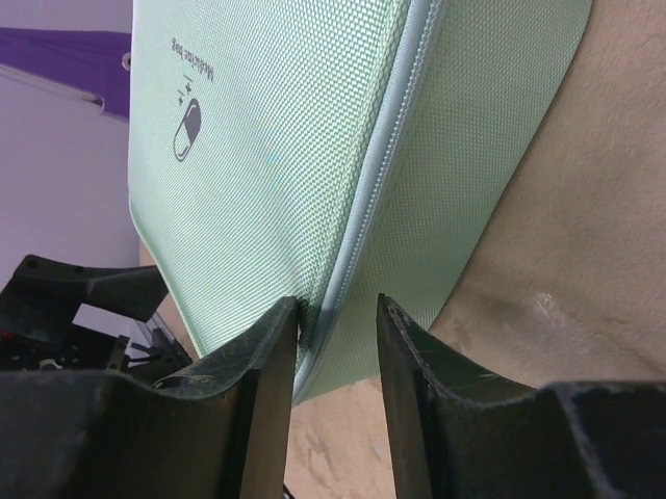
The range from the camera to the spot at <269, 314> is 4.8 in.
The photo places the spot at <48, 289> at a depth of 11.9 in.
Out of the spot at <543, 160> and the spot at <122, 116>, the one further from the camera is the spot at <122, 116>.
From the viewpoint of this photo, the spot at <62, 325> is 11.8 in away.
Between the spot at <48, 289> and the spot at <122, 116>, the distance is 11.4 in.
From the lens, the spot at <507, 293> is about 6.9 in away.
